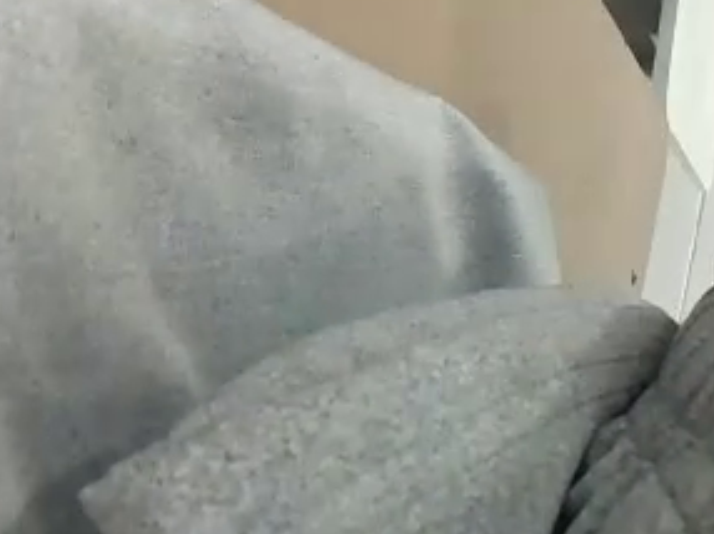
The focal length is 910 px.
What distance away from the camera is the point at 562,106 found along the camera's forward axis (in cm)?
41.0

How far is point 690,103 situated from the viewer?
2.913 ft

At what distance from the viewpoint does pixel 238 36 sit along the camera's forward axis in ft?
0.554

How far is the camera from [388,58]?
24.5 cm

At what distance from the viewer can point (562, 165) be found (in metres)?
0.429

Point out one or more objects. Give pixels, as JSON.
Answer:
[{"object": "training pants", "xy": [106, 328]}]

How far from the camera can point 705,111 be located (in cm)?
101.3

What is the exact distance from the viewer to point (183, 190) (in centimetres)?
16.0

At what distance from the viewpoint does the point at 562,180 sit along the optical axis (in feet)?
1.426
